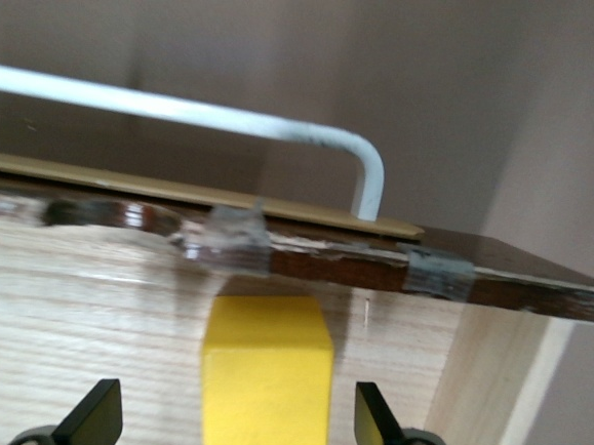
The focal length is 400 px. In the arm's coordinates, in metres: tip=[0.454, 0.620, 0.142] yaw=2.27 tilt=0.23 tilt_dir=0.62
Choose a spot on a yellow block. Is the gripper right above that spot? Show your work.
Yellow block: pixel (266, 375)
Where the gripper would land: (242, 392)
Gap right in the picture ≈ 0.011 m
Gap up in the picture ≈ 0.017 m
Picture right, in the arm's axes = (cos(yaw), sin(yaw)) = (cos(2.27), sin(2.27)) = (-0.644, 0.765)
Picture up, in the arm's axes = (-sin(yaw), cos(yaw)) = (-0.765, -0.644)
Move = gap right × picture right + gap up × picture up = 0.011 × (-0.644, 0.765) + 0.017 × (-0.765, -0.644) = (-0.020, -0.003) m
New position = tip + move = (0.454, 0.620) + (-0.020, -0.003) = (0.434, 0.617) m
Length of the move = √((-0.020)² + (-0.003)²) = 0.02022 m
Lined up (within 0.02 m)? 0.02022 ≥ 0.02, so no
